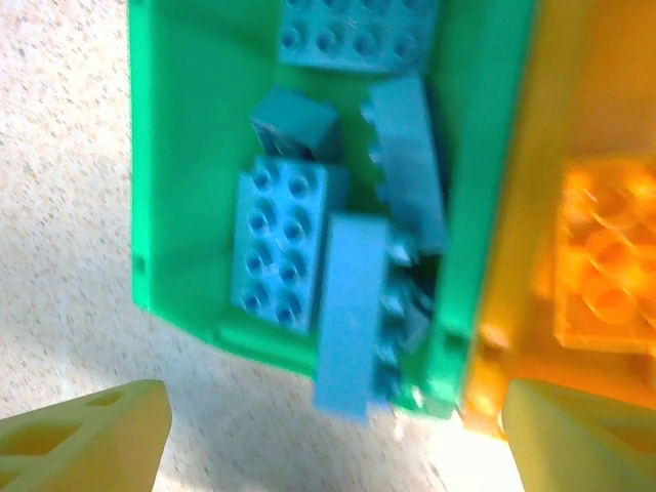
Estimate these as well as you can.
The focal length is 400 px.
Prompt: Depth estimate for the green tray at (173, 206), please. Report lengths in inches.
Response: Approx. 6.0 inches

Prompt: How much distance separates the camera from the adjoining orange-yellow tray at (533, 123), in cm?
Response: Approx. 8.9 centimeters

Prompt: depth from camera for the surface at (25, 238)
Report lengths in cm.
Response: Approx. 30.3 centimeters

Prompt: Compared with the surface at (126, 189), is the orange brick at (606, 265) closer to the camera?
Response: Yes

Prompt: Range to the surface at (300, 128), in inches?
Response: Approx. 6.2 inches

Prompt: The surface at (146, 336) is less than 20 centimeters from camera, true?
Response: No

